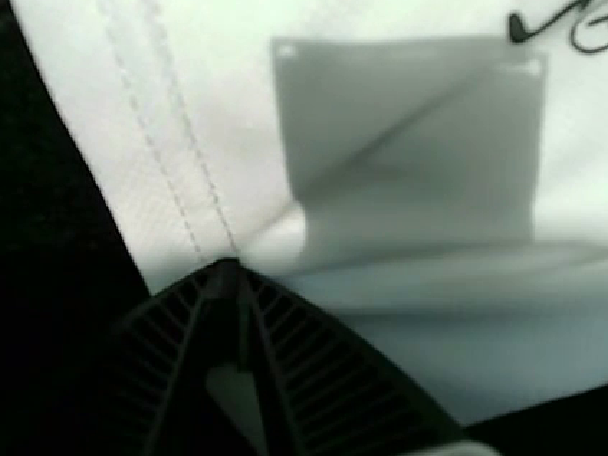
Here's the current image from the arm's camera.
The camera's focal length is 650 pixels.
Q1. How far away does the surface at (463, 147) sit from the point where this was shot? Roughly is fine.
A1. 0.13 m

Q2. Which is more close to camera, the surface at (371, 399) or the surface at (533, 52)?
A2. the surface at (371, 399)

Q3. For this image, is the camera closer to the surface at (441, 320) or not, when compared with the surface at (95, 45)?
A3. no

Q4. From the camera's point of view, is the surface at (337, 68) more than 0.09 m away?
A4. yes

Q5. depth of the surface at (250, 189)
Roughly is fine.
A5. 0.13 m

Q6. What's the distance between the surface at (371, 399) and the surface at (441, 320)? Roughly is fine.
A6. 0.05 m

